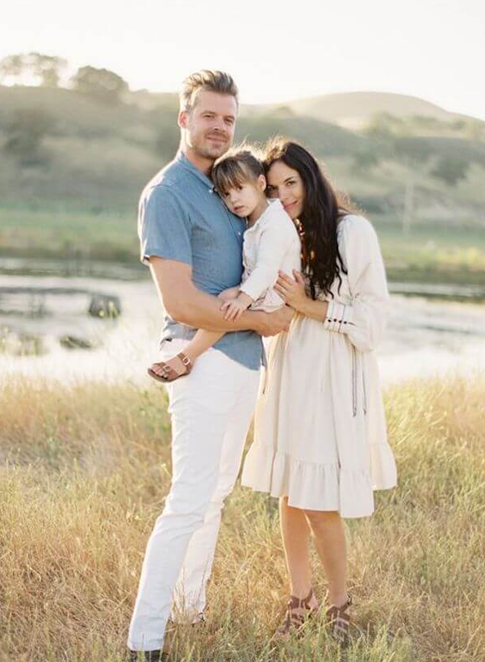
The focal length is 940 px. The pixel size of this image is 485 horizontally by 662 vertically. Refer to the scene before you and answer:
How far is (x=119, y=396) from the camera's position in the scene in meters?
7.27

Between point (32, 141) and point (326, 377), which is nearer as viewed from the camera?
point (326, 377)

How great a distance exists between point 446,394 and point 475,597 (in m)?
3.22

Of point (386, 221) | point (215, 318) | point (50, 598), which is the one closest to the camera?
point (215, 318)

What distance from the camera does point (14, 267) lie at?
27431 millimetres

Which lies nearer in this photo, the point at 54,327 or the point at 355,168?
the point at 54,327

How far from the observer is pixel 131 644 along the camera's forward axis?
3.33 metres

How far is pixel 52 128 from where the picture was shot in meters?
50.8

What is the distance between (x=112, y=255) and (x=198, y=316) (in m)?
29.5

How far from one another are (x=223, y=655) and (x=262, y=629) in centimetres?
31

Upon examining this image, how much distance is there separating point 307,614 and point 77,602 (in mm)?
977

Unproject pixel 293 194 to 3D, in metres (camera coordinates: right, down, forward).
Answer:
(0.19, -0.52, 3.58)

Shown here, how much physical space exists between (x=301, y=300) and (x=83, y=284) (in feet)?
69.1

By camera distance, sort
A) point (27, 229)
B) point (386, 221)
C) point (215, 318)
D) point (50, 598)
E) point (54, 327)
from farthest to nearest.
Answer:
point (386, 221)
point (27, 229)
point (54, 327)
point (50, 598)
point (215, 318)

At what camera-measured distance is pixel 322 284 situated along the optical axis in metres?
3.64

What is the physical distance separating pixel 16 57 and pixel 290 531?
4977cm

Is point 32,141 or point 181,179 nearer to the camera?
point 181,179

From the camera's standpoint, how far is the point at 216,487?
3616mm

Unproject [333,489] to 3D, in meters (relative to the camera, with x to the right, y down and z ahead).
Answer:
(0.35, 0.61, 3.62)

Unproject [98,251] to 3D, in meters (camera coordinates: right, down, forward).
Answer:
(-4.96, -2.73, 32.56)

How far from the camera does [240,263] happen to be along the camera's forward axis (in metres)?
3.52

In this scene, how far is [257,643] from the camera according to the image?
361 cm

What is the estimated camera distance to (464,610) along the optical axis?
4.00 m
